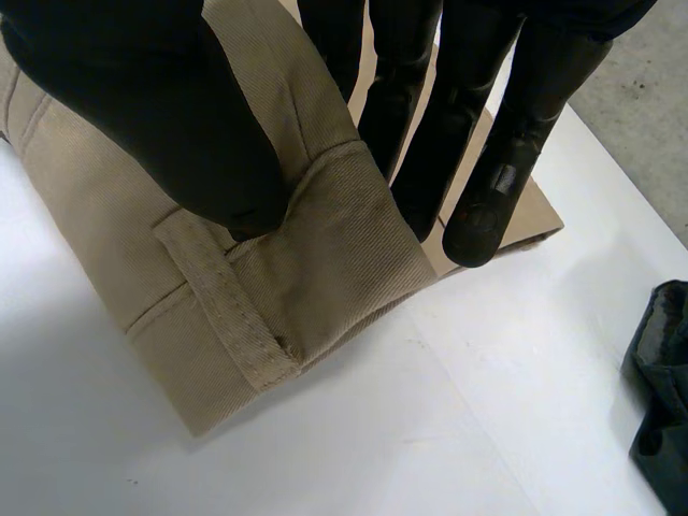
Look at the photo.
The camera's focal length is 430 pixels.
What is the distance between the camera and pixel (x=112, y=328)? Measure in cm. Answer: About 14.1 cm from the camera.
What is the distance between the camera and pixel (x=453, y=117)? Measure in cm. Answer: About 12.4 cm from the camera.
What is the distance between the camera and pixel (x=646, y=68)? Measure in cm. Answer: About 54.5 cm from the camera.
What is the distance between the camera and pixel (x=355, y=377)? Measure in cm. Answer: About 18.2 cm from the camera.
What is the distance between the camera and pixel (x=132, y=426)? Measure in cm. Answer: About 13.1 cm from the camera.
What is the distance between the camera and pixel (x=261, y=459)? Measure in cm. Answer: About 14.6 cm from the camera.
